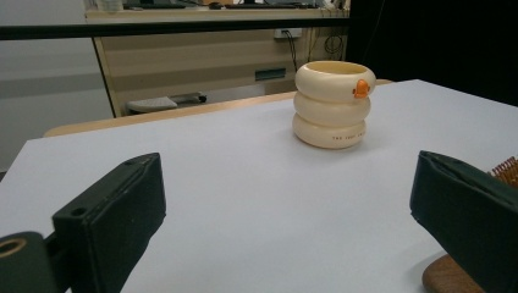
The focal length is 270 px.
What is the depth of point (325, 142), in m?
0.34
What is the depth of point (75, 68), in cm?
117.2
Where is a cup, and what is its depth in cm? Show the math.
Location: (332, 103)
Endpoints: (293, 102), (369, 107)
Size in the image = √((369 - 293)² + (107 - 102)²) = 76 px
Physical size ≈ 9.5 cm
Distance from the camera = focal length × physical size / size in the image = 270 × 9.5 / 76 = 33.8 cm
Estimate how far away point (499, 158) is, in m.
0.33
